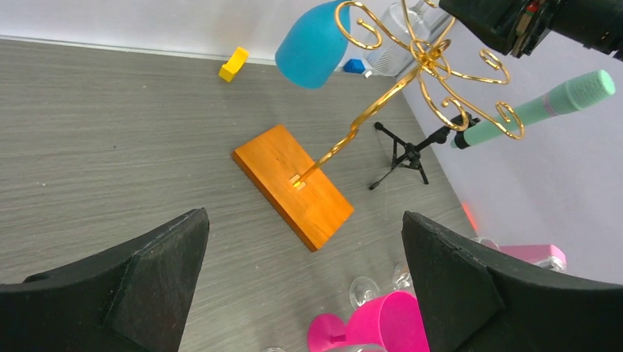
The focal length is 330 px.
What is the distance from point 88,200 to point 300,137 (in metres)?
0.37

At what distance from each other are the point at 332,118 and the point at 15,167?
0.54 meters

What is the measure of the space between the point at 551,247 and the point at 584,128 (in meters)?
0.27

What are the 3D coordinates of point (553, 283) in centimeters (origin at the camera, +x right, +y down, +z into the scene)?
(4.9, 2.2, 6.6)

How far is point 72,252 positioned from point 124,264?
38.4 cm

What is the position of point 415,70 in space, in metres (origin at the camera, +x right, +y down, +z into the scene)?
(0.116, -0.118, 0.370)

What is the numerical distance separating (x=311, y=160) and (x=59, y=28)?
17.51 inches

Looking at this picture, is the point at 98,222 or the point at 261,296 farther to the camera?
the point at 261,296

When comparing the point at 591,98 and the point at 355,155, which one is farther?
the point at 355,155

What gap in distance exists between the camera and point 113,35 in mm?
539

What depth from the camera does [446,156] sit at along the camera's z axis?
88.3 centimetres

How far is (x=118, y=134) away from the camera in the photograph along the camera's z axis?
47.6 cm

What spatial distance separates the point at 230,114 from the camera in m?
0.60

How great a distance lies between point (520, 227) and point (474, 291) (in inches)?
32.84

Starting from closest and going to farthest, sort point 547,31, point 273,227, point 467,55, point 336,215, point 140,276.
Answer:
1. point 140,276
2. point 547,31
3. point 273,227
4. point 336,215
5. point 467,55

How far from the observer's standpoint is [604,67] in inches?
24.75

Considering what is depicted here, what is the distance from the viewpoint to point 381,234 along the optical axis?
2.141 ft

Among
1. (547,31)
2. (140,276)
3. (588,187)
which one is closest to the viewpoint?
(140,276)

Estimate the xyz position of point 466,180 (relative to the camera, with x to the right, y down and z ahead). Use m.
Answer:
(0.404, 0.011, 0.865)

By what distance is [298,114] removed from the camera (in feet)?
2.25

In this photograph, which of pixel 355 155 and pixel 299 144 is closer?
pixel 299 144

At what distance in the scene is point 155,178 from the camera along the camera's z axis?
47.4 centimetres

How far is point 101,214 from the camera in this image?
41.6 centimetres
